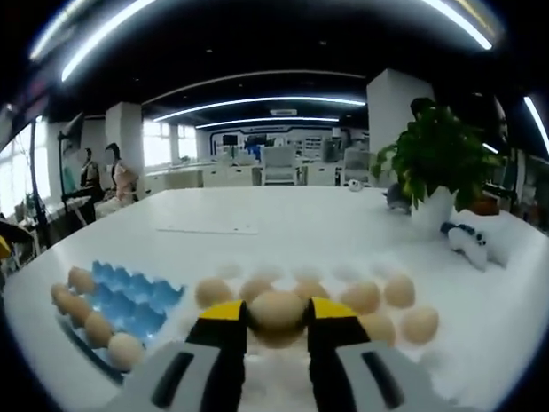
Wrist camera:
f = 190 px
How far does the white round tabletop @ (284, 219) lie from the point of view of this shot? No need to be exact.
19 in

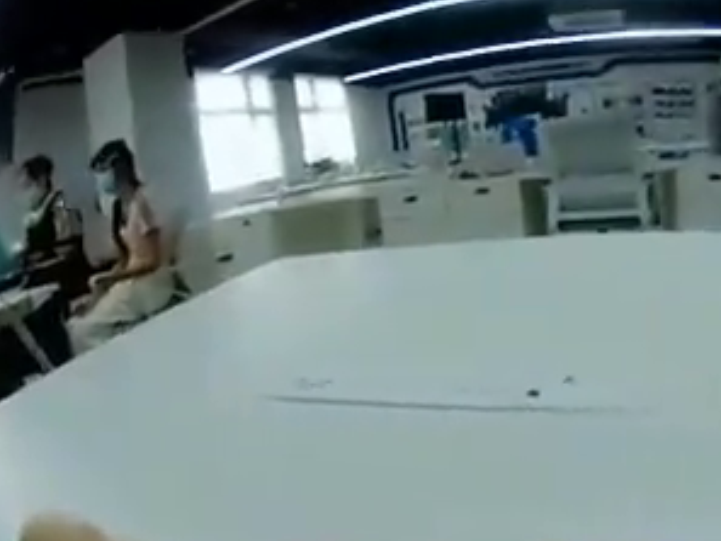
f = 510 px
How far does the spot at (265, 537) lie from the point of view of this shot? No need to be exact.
10 in

